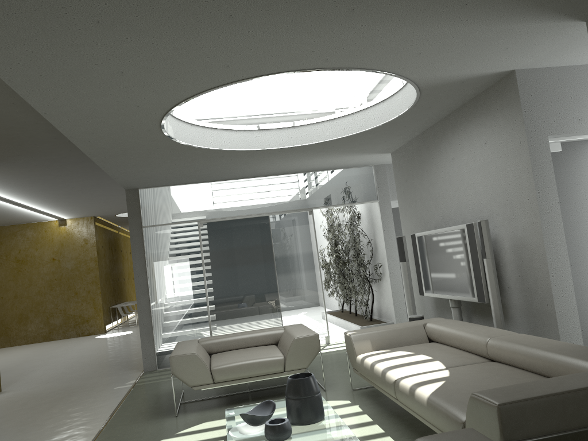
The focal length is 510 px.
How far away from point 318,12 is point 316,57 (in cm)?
64

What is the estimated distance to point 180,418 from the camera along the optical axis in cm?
475

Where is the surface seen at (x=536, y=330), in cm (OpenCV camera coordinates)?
(213, 96, 447)

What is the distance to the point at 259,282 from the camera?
306 inches

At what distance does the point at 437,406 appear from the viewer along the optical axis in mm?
2922

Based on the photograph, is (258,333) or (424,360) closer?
(424,360)

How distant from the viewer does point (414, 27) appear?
3.25m

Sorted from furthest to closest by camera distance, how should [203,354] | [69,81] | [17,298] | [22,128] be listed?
[17,298] > [22,128] > [203,354] > [69,81]

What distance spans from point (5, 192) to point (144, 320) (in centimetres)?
436

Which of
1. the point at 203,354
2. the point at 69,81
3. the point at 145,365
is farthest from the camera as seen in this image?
the point at 145,365

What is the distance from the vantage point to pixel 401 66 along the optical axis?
3.92 meters

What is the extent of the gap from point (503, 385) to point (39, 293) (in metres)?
13.7

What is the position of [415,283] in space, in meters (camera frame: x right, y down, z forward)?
(1.69, 0.88, 7.09)

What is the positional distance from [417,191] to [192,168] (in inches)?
117

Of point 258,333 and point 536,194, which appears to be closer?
point 536,194

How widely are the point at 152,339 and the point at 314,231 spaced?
2.91 meters

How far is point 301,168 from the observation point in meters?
7.74

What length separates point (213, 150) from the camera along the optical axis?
585 cm

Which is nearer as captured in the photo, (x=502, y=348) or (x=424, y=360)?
(x=502, y=348)

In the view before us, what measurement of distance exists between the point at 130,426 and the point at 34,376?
4535 mm

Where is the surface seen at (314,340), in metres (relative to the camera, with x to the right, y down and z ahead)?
(0.21, 1.20, 5.09)

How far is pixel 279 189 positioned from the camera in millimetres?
7990

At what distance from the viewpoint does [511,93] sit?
4.43 metres
